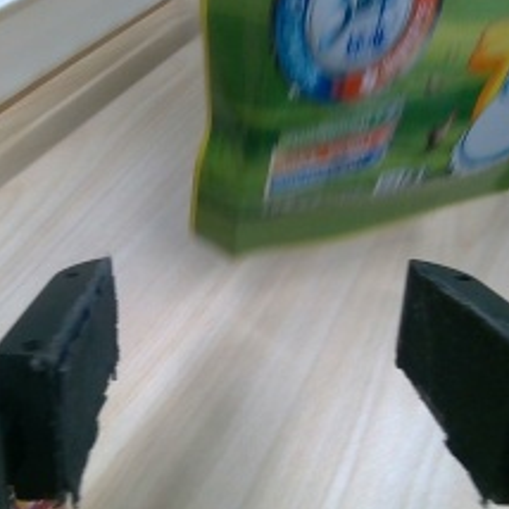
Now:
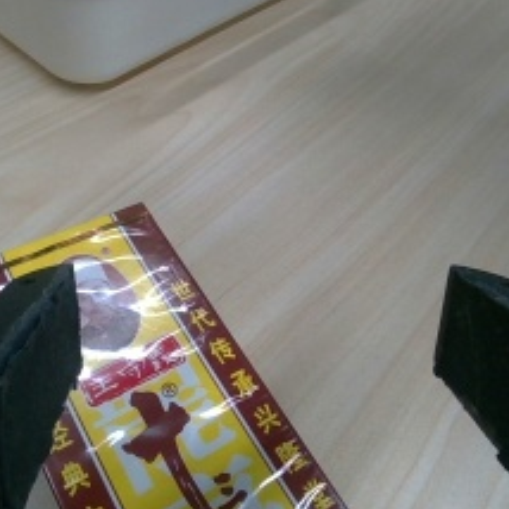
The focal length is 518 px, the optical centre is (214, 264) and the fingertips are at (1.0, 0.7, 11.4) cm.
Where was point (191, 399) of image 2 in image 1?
out of view
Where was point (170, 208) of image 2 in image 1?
[0, 315]
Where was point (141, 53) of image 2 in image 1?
out of view
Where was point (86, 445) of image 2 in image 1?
out of view
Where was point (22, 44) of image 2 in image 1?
out of view
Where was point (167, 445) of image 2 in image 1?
out of view
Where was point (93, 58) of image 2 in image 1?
out of view
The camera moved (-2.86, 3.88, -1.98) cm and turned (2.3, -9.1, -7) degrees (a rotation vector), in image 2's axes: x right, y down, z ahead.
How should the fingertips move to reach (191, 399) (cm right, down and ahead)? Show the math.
Match in image 1: out of view, so can't triangulate
Depth: about 13.4 cm
Right of the camera = (x - centre x) * depth / focal length = (191 - 214) * 13.4 / 518 = -0.6 cm
Down from the camera = (y - centre y) * depth / focal length = (399 - 264) * 13.4 / 518 = 3.5 cm
Offset = (right, down, depth) - fingertips = (-0.6, 3.5, 13.4) - (1.0, 0.7, 11.4) = (-1.6, 2.8, 2.0) cm
Between the fingers? no
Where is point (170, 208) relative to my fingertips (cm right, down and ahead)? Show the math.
Match in image 1: (0, 315)
Lens distortion: small
With the camera's turn undone = (0, 315) rotated by (-2.3, 9.1, 7) degrees = (85, 313)
Disparity in y = 313 - 208 = 105 px
Pixels from centre = 313 - 264 = 49 px
Depth = (focal length * move down - pixels from centre * move ahead) / disparity = (518 * 3.88 - 49 * (-1.98)) / 105 = (2009.84 - (-97.02)) / 105 = 2106.86 / 105 = 20.1 cm
Right of the camera = (x - centre x) * depth / focal length = (170 - 214) * 20.1 / 518 = -1.7 cm
Down from the camera = (y - centre y) * depth / focal length = (208 - 264) * 20.1 / 518 = -2.2 cm
Offset = (right, down, depth) - fingertips = (-1.7, -2.2, 20.1) - (1.0, 0.7, 11.4) = (-2.7, -2.9, 8.7) cm
Between the fingers? no
